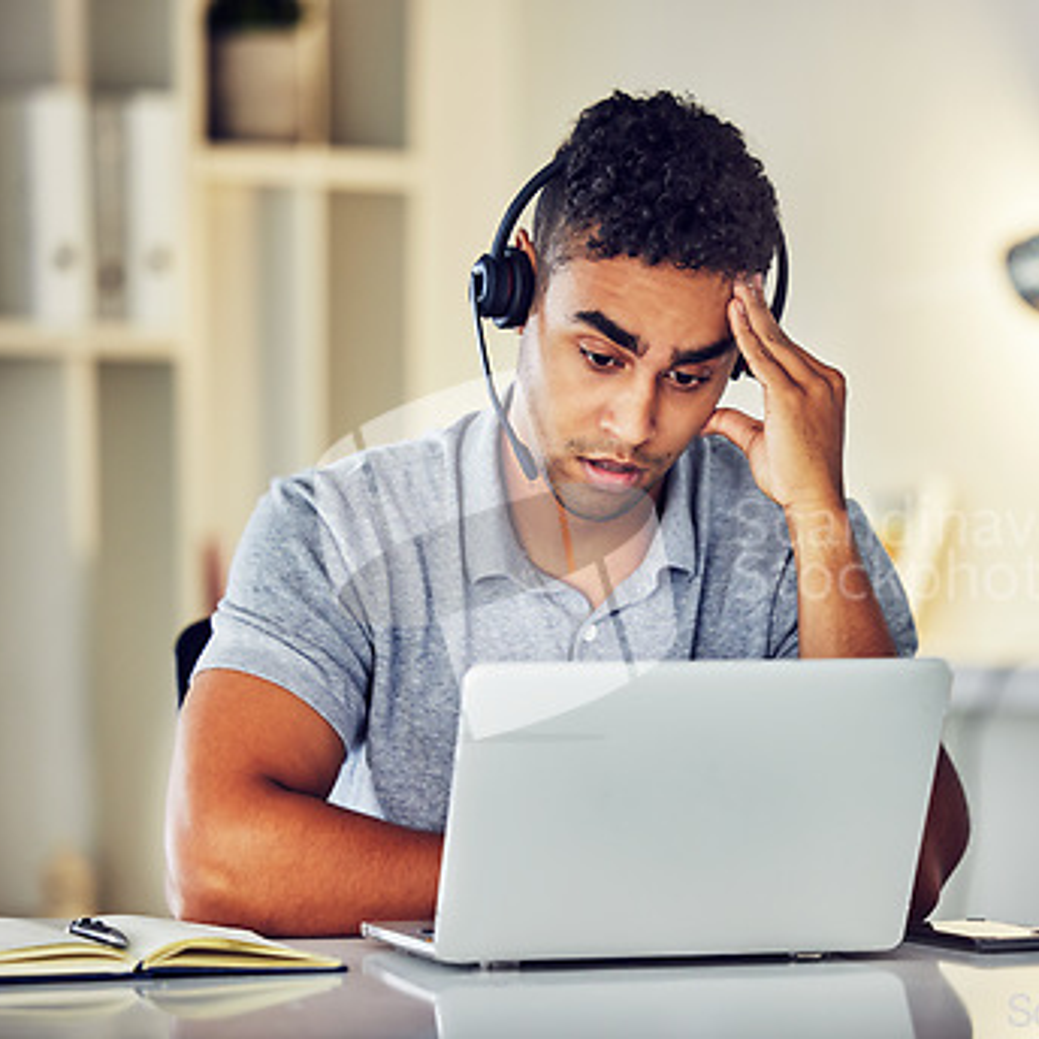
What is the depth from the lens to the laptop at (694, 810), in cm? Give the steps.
Edge pixels: (365, 928), (910, 917)
True size parallel to the image plane ≈ 36.2 cm
Size in the image = sqrt((910 - 365)^2 + (928 - 917)^2) = 545 px
Focal length ≈ 3760 px
Depth = focal length * true size / size in the image = 3760 * 36.2 / 545 = 249.7 cm
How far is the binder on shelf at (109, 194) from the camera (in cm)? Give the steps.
Edge pixels: (108, 96), (110, 319)
True size parallel to the image plane ≈ 31.6 cm
Size in the image = sqrt((110 - 108)^2 + (319 - 96)^2) = 223 px
Depth = focal length * true size / size in the image = 3760 * 31.6 / 223 = 532.8 cm
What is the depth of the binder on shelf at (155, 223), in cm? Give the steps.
Edge pixels: (150, 91), (153, 325)
True size parallel to the image plane ≈ 33.1 cm
Size in the image = sqrt((153 - 150)^2 + (325 - 91)^2) = 234 px
Depth = focal length * true size / size in the image = 3760 * 33.1 / 234 = 531.9 cm
